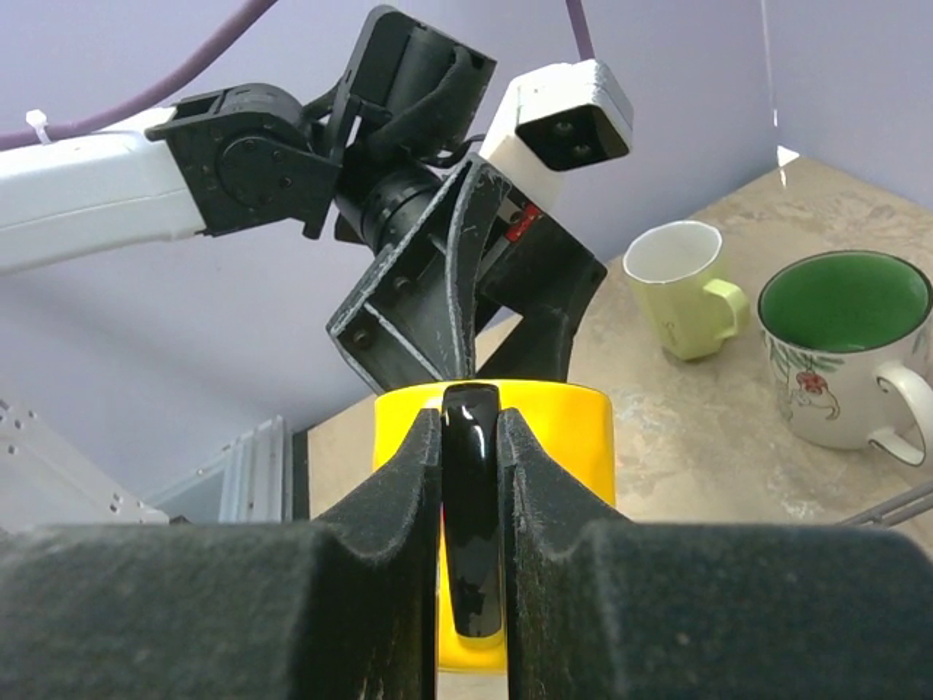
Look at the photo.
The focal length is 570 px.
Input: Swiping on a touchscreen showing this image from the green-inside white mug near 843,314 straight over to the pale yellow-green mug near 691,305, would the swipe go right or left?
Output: left
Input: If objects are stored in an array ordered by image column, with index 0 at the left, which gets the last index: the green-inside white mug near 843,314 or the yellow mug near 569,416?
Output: the green-inside white mug
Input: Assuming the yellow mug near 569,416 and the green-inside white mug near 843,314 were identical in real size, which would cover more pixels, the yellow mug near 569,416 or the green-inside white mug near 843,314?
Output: the yellow mug
